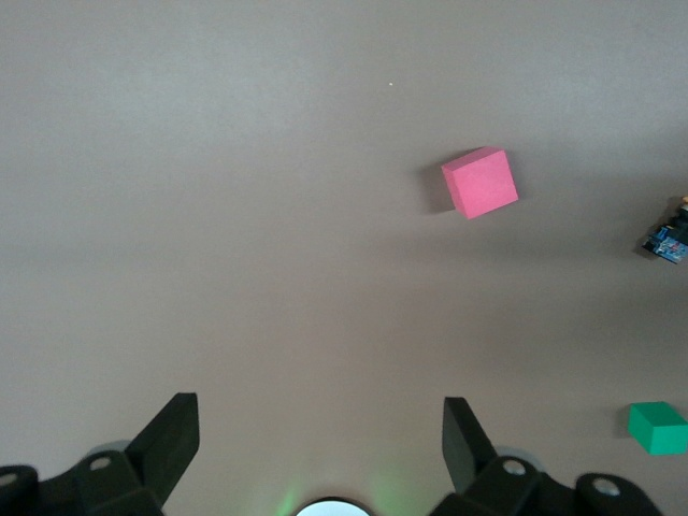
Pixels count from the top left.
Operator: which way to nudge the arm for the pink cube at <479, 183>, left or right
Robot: Right!
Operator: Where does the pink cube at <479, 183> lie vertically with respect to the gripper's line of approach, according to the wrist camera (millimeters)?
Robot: Move 123 mm up.
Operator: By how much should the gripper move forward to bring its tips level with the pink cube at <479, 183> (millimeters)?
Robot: Roughly 307 mm.
